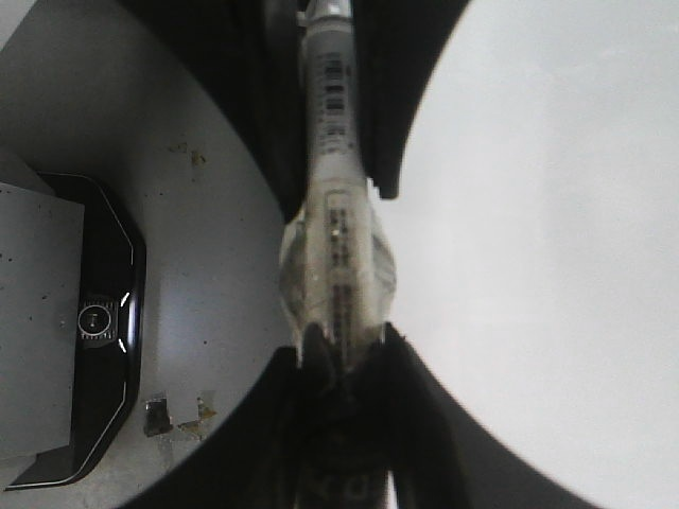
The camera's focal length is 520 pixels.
[request] distance from camera to the surface at x=332, y=234 in meters?
[reply] ~0.112m
[request] Identify the one closer to the camera: the surface at x=350, y=172 or the surface at x=215, y=194.
[reply] the surface at x=350, y=172
[request] I'd like the distance from the camera to the surface at x=371, y=211. (in meters)
[reply] ~0.120m
[request] Along the viewing direction, how far away is the surface at x=224, y=86 in meters?
[reply] ~0.096m
[request] Tell me the distance between the camera and the surface at x=334, y=304. (in meters)
[reply] ~0.109m
[request] Please report the distance between the lens and the surface at x=25, y=87. (in meters)
[reply] ~1.014m
[request] Next, the distance between the surface at x=332, y=234 and the surface at x=224, y=86. (in meters)
[reply] ~0.037m
